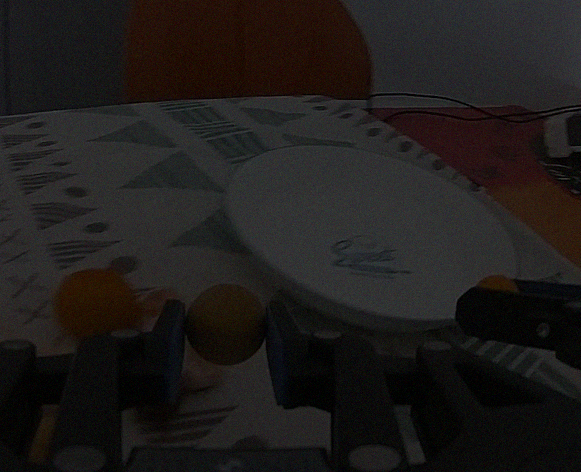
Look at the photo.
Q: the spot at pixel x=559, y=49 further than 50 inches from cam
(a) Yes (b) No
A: b
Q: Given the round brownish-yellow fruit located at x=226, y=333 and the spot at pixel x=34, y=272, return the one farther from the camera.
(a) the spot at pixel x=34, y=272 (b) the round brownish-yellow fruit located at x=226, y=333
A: a
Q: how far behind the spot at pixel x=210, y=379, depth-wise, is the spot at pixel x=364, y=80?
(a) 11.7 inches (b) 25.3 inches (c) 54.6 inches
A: b
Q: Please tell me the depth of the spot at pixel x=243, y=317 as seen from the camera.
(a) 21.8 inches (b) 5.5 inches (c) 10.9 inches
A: b
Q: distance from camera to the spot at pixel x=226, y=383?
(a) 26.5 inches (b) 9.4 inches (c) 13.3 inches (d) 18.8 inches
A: b
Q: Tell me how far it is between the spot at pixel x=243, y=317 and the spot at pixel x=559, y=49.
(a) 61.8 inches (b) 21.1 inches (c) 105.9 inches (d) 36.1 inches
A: d
